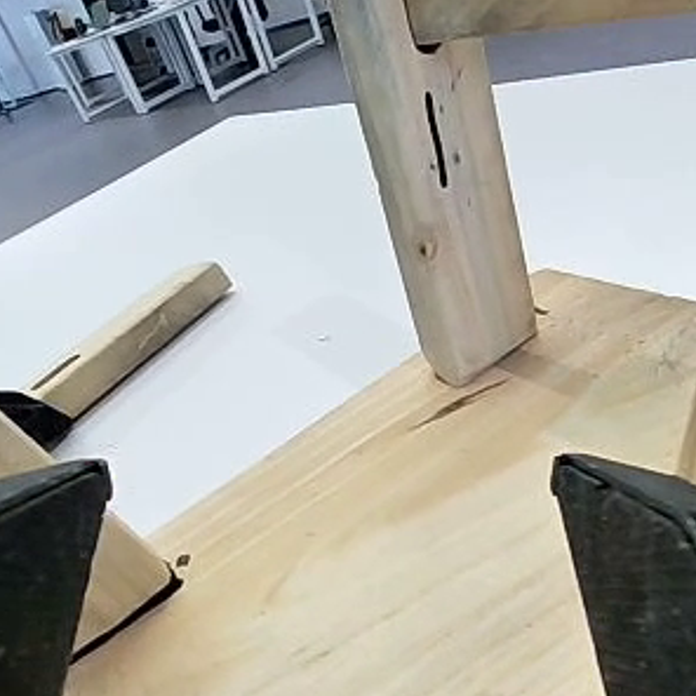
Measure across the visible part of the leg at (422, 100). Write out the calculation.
True size: about 3.5 cm
Edges: (360, 116), (488, 84)
Apparent size = sqrt((488 - 360)^2 + (116 - 84)^2) = 132 px
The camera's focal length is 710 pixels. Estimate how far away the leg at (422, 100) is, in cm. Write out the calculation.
Depth = focal length * true size / apparent size = 710 * 3.5 / 132 = 18.8 cm
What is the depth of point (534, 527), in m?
0.170
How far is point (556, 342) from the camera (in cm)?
22.6
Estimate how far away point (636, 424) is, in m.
0.186
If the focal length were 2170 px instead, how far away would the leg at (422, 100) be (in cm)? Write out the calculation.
Depth = focal length * true size / apparent size = 2170 * 3.5 / 132 = 57.5 cm
